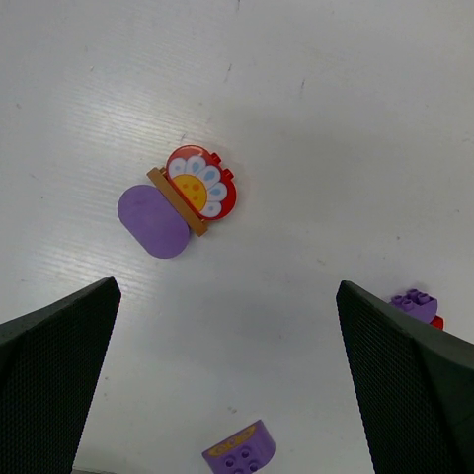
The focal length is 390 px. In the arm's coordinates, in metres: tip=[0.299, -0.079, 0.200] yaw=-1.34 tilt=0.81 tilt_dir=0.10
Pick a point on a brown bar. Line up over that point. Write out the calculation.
Brown bar: at (199, 227)
Going straight down, the gripper lands at: (207, 242)
Gap right in the image ≈ -0.006 m
Gap up in the image ≈ 0.015 m
Image right, in the arm's axes = (cos(yaw), sin(yaw)) = (cos(-1.34), sin(-1.34)) = (0.229, -0.973)
Image up, in the arm's axes = (-sin(yaw), cos(yaw)) = (0.973, 0.229)
Move = gap right × image right + gap up × image up = -0.006 × (0.229, -0.973) + 0.015 × (0.973, 0.229) = (0.013, 0.009) m
New position = tip + move = (0.299, -0.079) + (0.013, 0.009) = (0.312, -0.070) m
Distance to move = √(0.013² + 0.009²) = 0.016 m
Lined up already (within 0.02 m)? 0.016 < 0.02, so yes
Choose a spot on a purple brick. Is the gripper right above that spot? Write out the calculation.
Purple brick: at (248, 449)
Going straight down, the gripper lands at: (207, 242)
Gap right in the image ≈ 0.038 m
Gap up in the image ≈ -0.186 m
Image right, in the arm's axes = (cos(yaw), sin(yaw)) = (cos(-1.34), sin(-1.34)) = (0.229, -0.973)
Image up, in the arm's axes = (-sin(yaw), cos(yaw)) = (0.973, 0.229)
Move = gap right × image right + gap up × image up = 0.038 × (0.229, -0.973) + (-0.186) × (0.973, 0.229) = (-0.172, -0.080) m
New position = tip + move = (0.299, -0.079) + (-0.172, -0.080) = (0.127, -0.159) m
Distance to move = √((-0.172)² + (-0.080)²) = 0.190 m
Lined up (within 0.02 m)? 0.190 ≥ 0.02, so no
